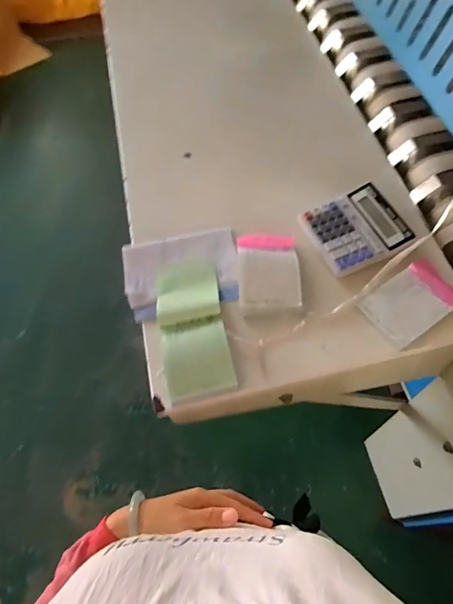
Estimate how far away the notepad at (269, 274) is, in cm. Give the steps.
Edges: (269, 234), (269, 314)
Actual span: about 14.1 cm
Span in the image = 314 - 234 = 80 px
Focal length: about 410 px
Depth = focal length * actual span / span in the image = 410 * 14.1 / 80 = 72.3 cm
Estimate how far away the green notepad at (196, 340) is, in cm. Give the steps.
Edges: (178, 263), (204, 396)
Actual span: about 22.8 cm
Span in the image = sqrt((204 - 178)^2 + (396 - 263)^2) = 136 px
Depth = focal length * actual span / span in the image = 410 * 22.8 / 136 = 68.7 cm
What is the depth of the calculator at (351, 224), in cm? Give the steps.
Edges: (320, 252), (392, 206)
Actual span: about 15.8 cm
Span in the image = sqrt((392 - 320)^2 + (252 - 206)^2) = 85 px
Depth = focal length * actual span / span in the image = 410 * 15.8 / 85 = 76.2 cm
